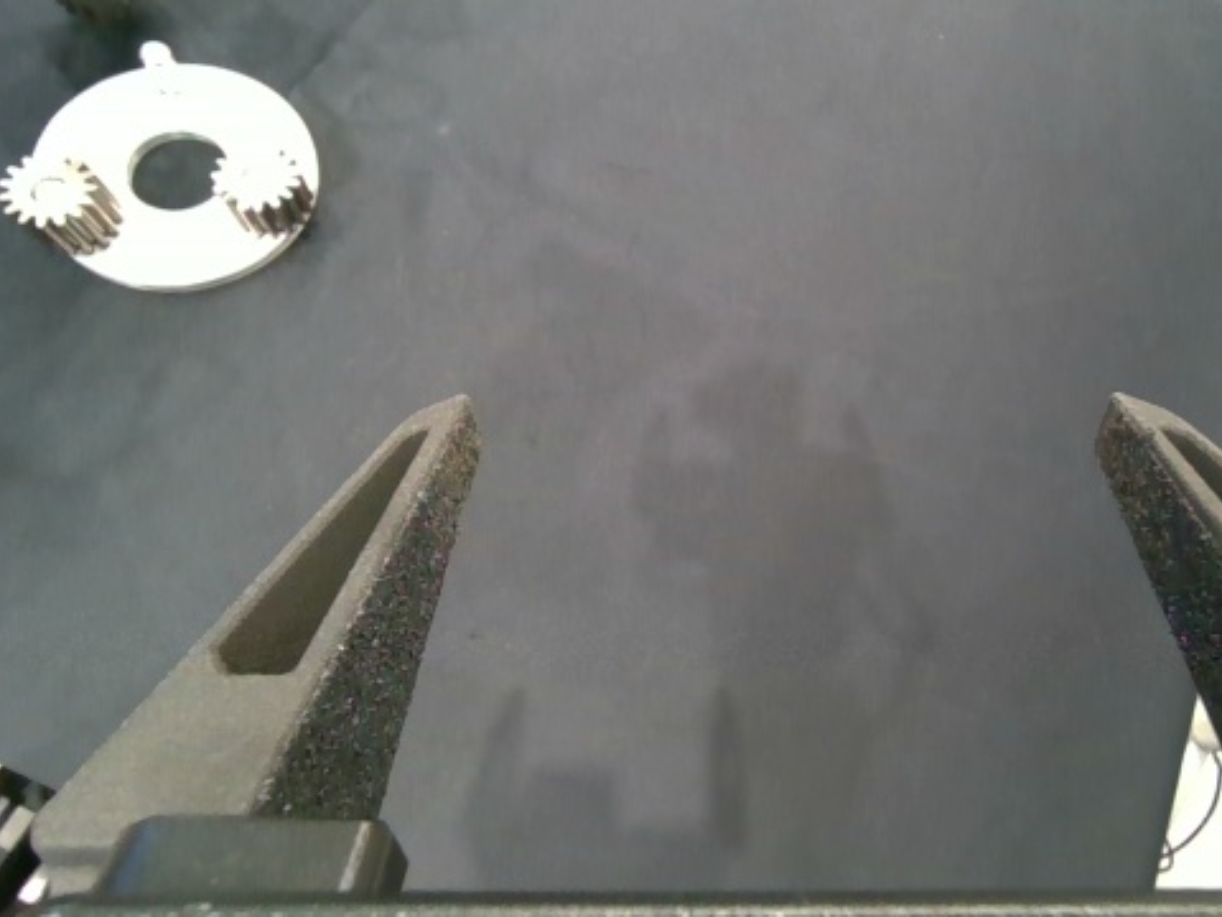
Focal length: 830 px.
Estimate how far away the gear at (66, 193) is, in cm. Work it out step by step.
Physical size ≈ 4.0 cm
Edges: (42, 233), (84, 166)
Size in the image = √((84 − 42)² + (233 − 166)²) = 79 px
Depth = focal length × physical size / size in the image = 830 × 4.0 / 79 = 42.0 cm
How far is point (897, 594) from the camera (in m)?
0.45
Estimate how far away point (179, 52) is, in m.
0.47
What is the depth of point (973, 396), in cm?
49.3
